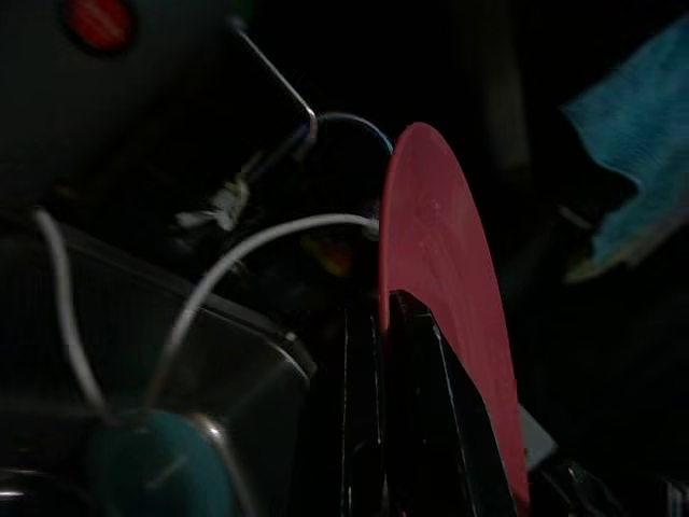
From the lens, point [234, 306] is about 60.8 cm away.
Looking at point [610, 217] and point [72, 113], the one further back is point [610, 217].
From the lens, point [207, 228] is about 54.6 cm away.
